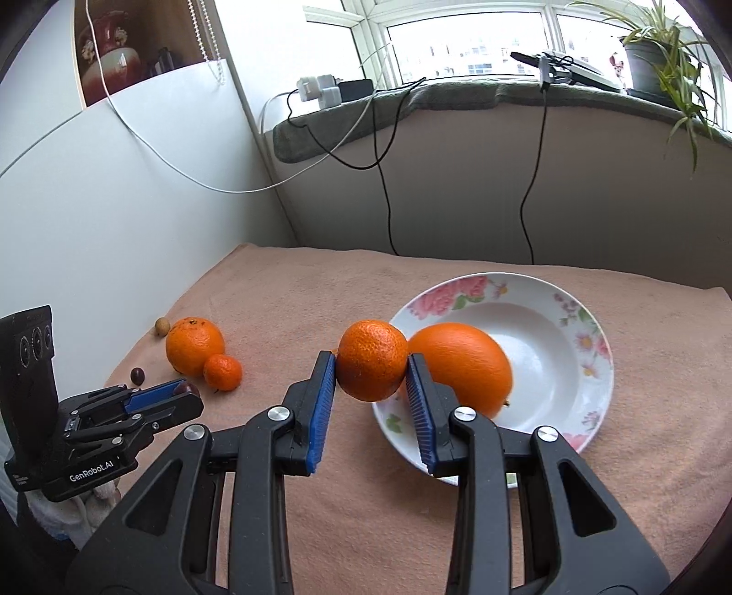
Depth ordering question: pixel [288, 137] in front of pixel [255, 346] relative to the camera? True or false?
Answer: False
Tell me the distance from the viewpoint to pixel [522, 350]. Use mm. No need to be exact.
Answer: 200 millimeters
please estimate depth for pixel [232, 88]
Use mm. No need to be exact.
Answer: 419 millimeters
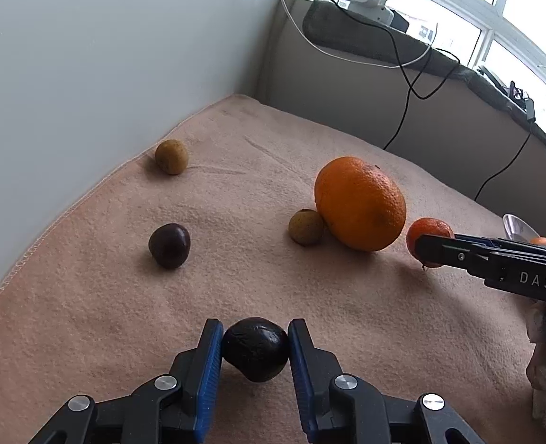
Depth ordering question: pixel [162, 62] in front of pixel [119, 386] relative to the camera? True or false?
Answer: False
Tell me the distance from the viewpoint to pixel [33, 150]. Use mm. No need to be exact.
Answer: 108 millimeters
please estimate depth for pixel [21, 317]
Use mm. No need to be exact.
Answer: 100 millimeters
